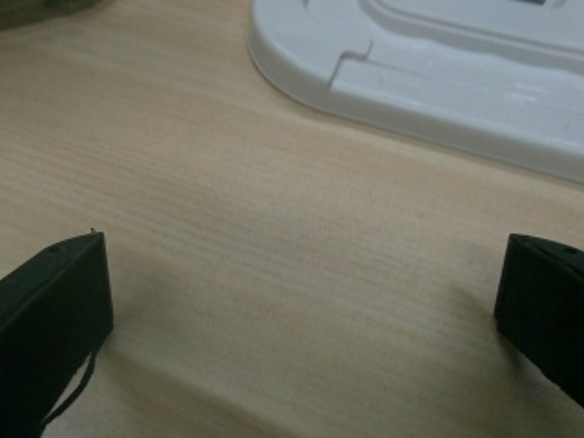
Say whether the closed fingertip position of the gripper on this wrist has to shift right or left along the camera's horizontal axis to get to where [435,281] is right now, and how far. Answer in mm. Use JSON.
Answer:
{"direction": "right", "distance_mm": 36}

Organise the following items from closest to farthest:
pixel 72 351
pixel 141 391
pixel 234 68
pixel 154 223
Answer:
pixel 72 351 < pixel 141 391 < pixel 154 223 < pixel 234 68

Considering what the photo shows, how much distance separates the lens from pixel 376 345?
0.322ft

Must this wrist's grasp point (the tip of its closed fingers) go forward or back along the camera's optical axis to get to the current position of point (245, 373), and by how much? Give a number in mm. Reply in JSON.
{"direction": "back", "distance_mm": 19}

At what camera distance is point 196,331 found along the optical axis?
97mm

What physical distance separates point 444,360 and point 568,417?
28 millimetres

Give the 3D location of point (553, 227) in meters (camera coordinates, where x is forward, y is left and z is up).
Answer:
(0.115, -0.073, -0.002)

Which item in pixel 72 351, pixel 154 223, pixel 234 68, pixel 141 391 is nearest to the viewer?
pixel 72 351

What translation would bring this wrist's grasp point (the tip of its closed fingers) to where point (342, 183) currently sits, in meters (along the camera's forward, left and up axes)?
(0.006, -0.013, 0.017)

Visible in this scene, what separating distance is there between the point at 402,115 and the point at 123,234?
90mm

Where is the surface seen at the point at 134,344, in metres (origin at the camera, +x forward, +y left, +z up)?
(0.095, 0.039, -0.031)

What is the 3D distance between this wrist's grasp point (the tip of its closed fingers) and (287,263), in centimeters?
0.9

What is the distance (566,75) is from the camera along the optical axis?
0.131m

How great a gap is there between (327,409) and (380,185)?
6.3 cm

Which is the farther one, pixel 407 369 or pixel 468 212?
pixel 468 212

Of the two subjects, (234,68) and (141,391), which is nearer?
(141,391)

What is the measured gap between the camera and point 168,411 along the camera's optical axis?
0.089 m

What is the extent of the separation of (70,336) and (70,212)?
5.7 centimetres

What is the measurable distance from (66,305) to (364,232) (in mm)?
76

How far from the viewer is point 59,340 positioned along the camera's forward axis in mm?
62

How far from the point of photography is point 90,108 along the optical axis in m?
0.128

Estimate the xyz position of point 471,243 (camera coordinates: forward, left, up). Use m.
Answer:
(0.112, -0.049, -0.007)

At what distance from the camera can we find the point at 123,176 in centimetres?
11.7

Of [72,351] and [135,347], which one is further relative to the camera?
[135,347]

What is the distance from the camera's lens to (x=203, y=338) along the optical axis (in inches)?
3.81

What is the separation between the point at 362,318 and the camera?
0.101 meters
